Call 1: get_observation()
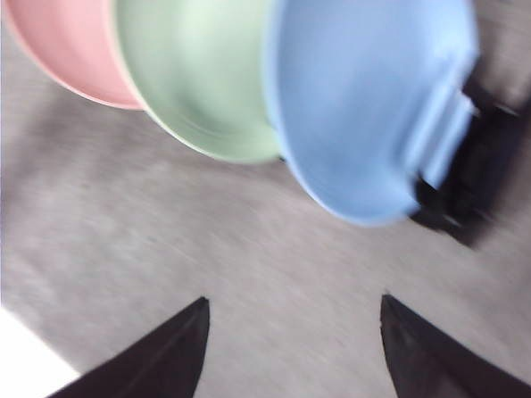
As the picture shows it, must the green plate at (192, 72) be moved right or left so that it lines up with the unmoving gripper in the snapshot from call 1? Right.
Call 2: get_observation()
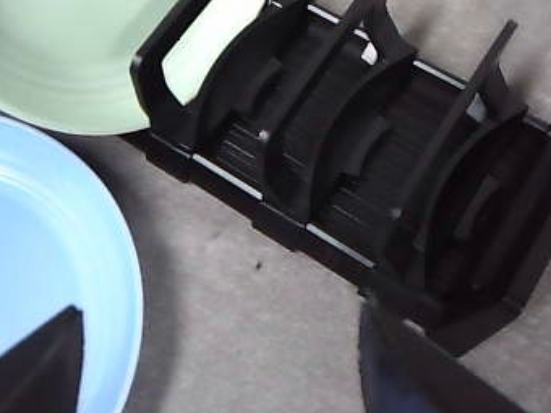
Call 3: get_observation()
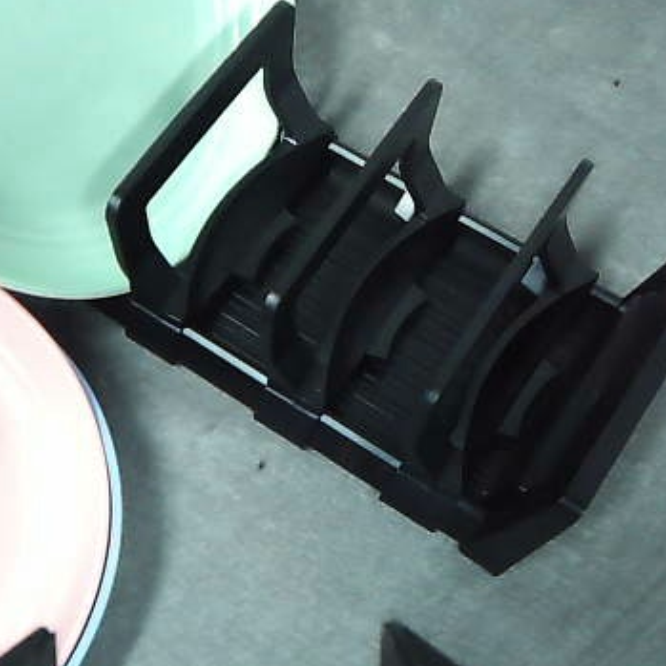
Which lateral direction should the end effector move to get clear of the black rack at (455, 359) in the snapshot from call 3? Left.
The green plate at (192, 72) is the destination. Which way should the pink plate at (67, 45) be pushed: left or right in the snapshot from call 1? Right.
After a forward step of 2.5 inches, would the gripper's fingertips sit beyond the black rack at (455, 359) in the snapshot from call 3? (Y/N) N.
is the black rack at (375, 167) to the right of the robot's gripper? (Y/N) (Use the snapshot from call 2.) Y.
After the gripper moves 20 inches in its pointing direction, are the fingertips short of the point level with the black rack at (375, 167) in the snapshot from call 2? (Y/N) N.
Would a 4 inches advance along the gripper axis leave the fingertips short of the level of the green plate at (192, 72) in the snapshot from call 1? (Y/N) Y.
